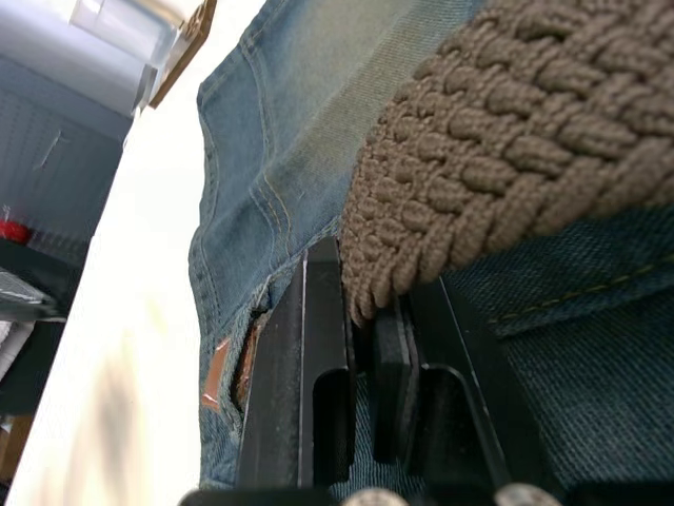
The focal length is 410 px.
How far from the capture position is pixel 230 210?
25.5 cm

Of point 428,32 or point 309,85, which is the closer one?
point 428,32

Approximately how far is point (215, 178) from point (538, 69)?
0.922 feet

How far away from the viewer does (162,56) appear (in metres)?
0.651

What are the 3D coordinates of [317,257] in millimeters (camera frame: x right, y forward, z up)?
(-3, 77, -2)

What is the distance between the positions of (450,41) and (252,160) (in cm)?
21.0

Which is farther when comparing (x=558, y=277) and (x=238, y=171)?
(x=238, y=171)

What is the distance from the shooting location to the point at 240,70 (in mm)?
344

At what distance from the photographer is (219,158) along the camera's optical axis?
0.319 m

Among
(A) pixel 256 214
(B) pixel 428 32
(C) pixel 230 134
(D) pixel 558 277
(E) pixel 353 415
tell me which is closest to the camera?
(E) pixel 353 415

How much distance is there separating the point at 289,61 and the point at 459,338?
10.18 inches

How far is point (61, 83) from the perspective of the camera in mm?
812

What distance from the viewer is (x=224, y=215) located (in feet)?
0.843

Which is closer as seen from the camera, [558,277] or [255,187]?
[558,277]

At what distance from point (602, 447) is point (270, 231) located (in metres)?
0.161

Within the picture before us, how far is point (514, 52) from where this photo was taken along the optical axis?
0.059 m

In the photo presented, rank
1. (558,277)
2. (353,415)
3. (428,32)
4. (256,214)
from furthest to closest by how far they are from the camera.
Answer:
(256,214) > (428,32) > (558,277) > (353,415)

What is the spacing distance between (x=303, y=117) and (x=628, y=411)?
0.643 ft

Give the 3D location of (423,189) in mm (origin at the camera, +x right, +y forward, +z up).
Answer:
(13, 61, 9)

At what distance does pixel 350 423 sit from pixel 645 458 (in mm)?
52

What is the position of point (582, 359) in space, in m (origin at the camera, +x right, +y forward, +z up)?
(0.048, 0.079, -0.021)

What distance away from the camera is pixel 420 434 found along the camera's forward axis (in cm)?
6.3

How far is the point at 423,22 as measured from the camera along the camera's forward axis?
17.0 cm
